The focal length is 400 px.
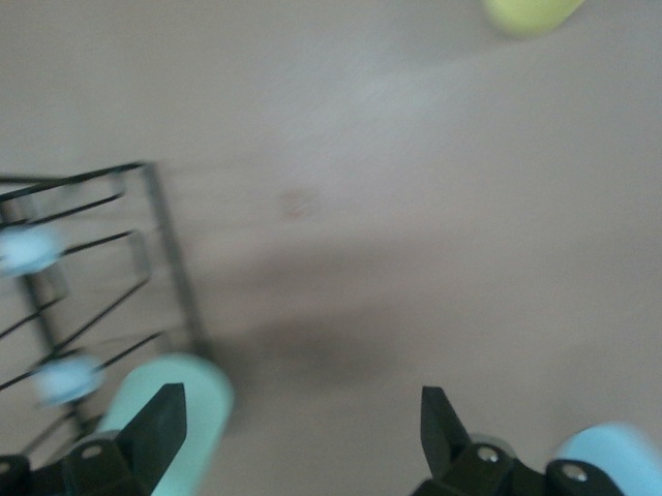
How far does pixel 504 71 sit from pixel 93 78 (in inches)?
12.74

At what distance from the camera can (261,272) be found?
33.8cm

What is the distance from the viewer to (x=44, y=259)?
0.187m

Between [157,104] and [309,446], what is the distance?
323 mm

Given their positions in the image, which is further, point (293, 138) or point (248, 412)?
point (248, 412)

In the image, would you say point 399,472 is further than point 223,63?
Yes

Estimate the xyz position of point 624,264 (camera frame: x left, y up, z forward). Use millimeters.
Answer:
(-245, -12, 334)

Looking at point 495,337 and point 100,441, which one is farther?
point 495,337

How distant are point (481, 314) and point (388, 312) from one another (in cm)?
8.0

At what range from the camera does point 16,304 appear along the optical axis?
1.135 ft

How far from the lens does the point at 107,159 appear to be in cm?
32.4

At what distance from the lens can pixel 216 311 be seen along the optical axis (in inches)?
13.55

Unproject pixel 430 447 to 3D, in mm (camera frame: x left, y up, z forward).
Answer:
(-32, -66, 132)

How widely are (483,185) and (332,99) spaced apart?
14.0 cm

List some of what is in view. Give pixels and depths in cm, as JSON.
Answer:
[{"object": "mint cup", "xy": [198, 398], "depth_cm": 28.5}, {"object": "holder", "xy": [173, 245], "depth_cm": 33.5}]

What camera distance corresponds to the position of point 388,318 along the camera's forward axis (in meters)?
0.344

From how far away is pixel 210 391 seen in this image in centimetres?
29.4

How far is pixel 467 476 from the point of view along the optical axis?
0.096m
